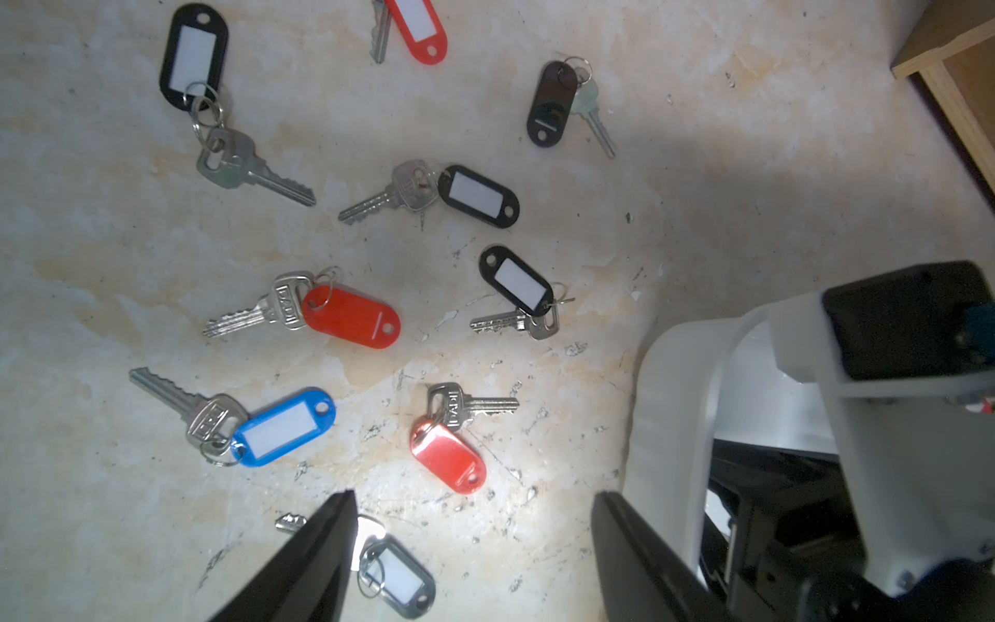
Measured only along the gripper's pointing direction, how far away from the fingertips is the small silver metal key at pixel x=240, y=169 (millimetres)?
116 mm.
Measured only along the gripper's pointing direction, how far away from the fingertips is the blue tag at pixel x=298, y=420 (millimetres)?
68 mm.
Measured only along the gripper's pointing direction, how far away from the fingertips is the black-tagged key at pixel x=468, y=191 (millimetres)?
138 mm.
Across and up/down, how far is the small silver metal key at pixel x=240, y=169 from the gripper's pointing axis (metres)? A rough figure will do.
0.12 m to the left, 0.07 m up.
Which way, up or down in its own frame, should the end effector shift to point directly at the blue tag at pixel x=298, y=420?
Down.
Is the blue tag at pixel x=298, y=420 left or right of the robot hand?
Left.
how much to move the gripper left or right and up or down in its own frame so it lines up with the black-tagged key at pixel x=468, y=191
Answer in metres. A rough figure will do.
0.01 m to the left, 0.06 m up.
